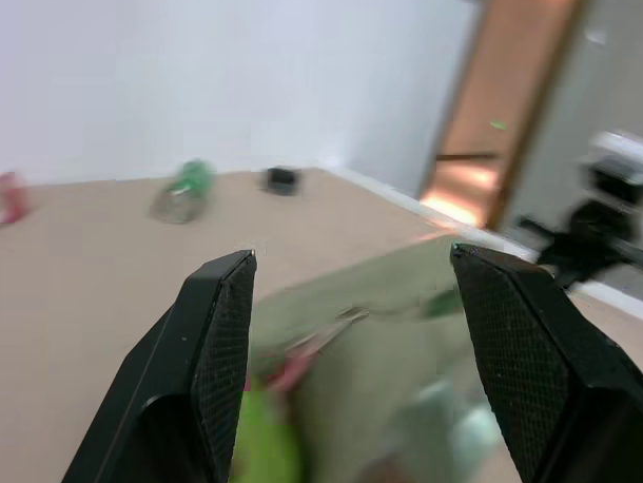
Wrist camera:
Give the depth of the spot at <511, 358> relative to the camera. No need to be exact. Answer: About 7 cm.
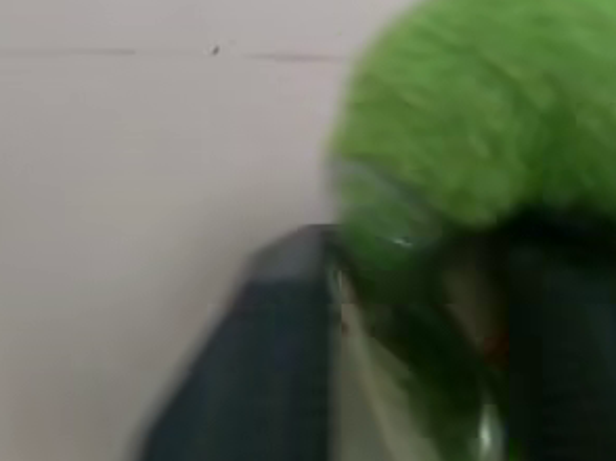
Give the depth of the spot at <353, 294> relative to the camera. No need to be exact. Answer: About 10 cm.
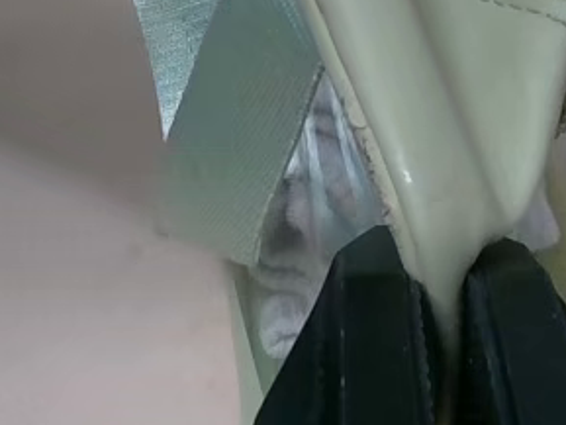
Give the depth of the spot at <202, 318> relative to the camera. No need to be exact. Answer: About 22 cm.
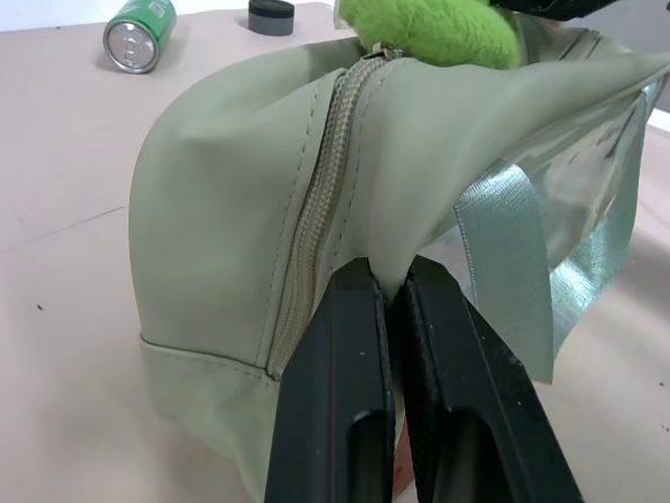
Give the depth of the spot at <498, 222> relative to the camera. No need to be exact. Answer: About 10 cm.
